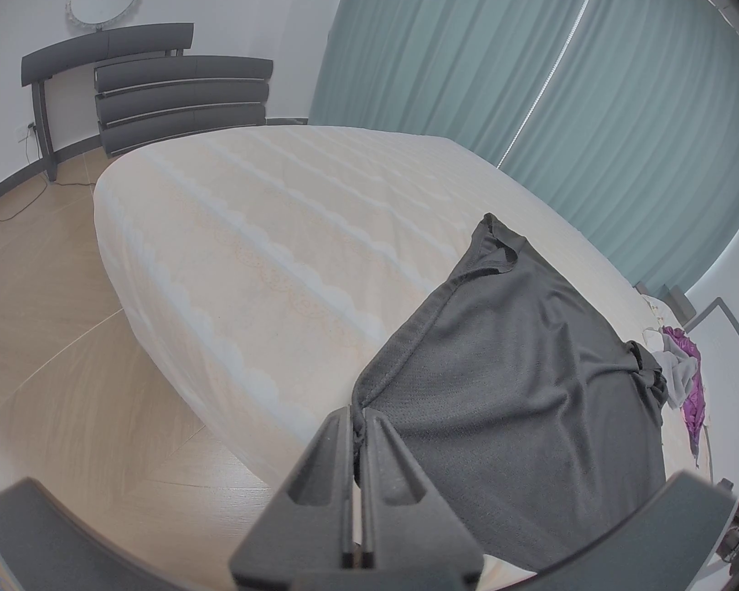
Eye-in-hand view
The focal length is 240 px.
Input: Not the pixel distance, the real one: how far is the spot at pixel (291, 82) from the spot at pixel (409, 369)? Measure in mm. Number only.
Output: 2279
Input: What is the distance between the camera and the spot at pixel (299, 320)? Measure in mm. Number only.
Output: 147
Input: What is the direct line distance between the spot at pixel (294, 330) and the spot at pixel (299, 320)? Measure in mm. Number only.
Output: 8
Input: Distance from camera: which is greater, the spot at pixel (326, 251) or the spot at pixel (294, 330)?
Output: spot at pixel (326, 251)
Input: Report the depth value at the spot at pixel (409, 369). Measure in mm. Number only.
Output: 140
Input: Please report the distance between the lens and the spot at pixel (191, 122). Measure in mm. Number only.
Output: 1051
Input: I'd like the distance from the camera to the spot at pixel (323, 246). Measure in mm. Number only.
Output: 194
